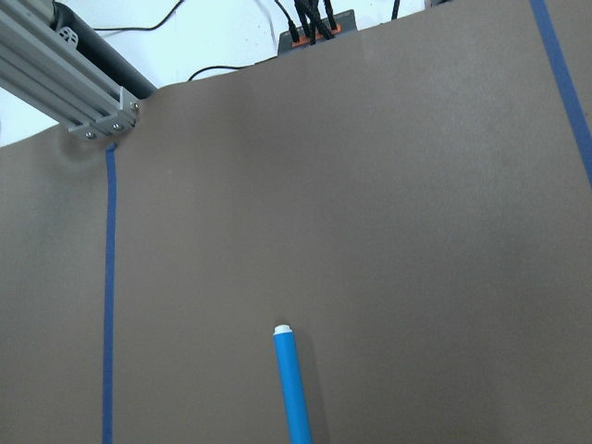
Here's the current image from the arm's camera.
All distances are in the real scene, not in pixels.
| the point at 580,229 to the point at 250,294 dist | 0.258 m. |
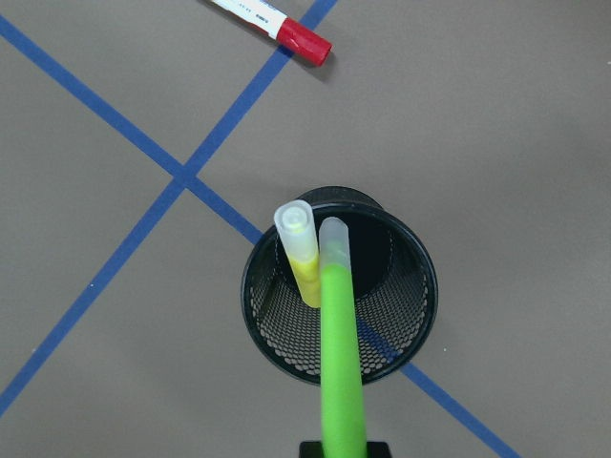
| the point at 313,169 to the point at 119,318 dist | 0.172 m. |
